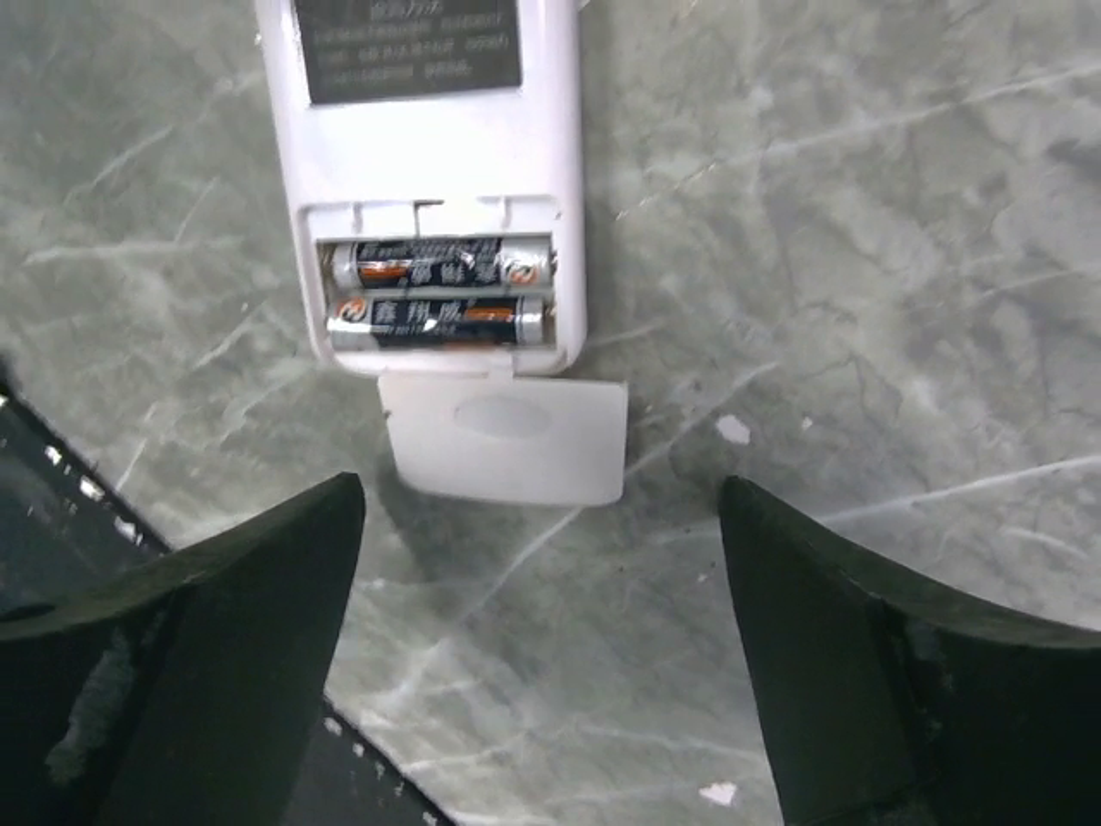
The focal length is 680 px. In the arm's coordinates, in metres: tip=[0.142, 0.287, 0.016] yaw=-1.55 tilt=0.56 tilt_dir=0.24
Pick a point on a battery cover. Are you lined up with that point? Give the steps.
Battery cover: pixel (494, 439)
Going straight down, the gripper lands at: (538, 493)
Error right in the picture ≈ -0.009 m
Error up in the picture ≈ 0.014 m
Picture right, in the arm's axes = (cos(yaw), sin(yaw)) = (cos(-1.55), sin(-1.55)) = (0.021, -1.000)
Picture up, in the arm's axes = (-sin(yaw), cos(yaw)) = (1.000, 0.021)
Move = error right × picture right + error up × picture up = -0.009 × (0.021, -1.000) + 0.014 × (1.000, 0.021) = (0.014, 0.009) m
New position = tip + move = (0.142, 0.287) + (0.014, 0.009) = (0.156, 0.296) m
Distance to move = √(0.014² + 0.009²) = 0.017 m
Lined up (within 0.02 m)? 0.017 < 0.02, so yes
